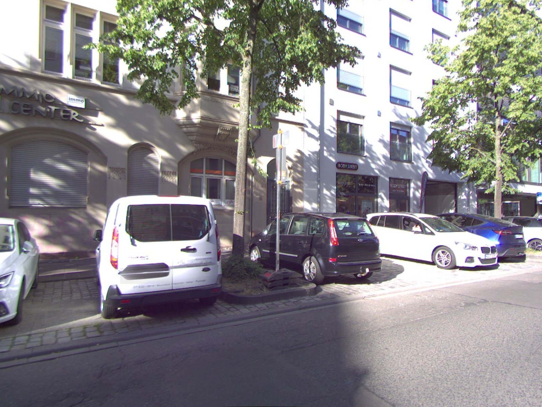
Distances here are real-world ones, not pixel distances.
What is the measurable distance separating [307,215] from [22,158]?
428 inches

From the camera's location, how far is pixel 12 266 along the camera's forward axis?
4649mm

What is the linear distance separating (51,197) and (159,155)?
11.6 ft

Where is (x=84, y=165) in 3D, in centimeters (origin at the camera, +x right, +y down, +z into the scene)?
(-608, -118, 1075)

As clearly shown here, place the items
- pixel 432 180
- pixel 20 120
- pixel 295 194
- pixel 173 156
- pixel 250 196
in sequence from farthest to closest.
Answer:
pixel 432 180 → pixel 295 194 → pixel 250 196 → pixel 173 156 → pixel 20 120

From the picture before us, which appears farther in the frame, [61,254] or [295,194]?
[295,194]

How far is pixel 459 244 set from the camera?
9486 mm

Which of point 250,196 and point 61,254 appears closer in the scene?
point 61,254

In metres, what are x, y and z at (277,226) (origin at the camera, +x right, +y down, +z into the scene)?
(0.12, 0.42, 6.40)

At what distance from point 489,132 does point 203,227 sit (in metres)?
16.1

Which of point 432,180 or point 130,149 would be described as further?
point 432,180

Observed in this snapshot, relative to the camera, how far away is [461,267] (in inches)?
375

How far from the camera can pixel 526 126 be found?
50.2 feet

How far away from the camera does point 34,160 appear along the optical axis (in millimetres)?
10068

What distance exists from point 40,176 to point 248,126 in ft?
22.9

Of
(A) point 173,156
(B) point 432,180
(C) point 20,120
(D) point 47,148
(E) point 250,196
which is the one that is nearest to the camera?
(C) point 20,120

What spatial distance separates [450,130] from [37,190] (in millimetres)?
16867

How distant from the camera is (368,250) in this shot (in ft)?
23.8

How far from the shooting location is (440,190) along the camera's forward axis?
23.0m

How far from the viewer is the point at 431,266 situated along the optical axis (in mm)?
9693

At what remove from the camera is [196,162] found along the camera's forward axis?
1319 centimetres

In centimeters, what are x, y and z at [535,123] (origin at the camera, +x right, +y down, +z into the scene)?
(1083, -313, 1385)

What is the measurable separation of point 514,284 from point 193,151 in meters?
10.2
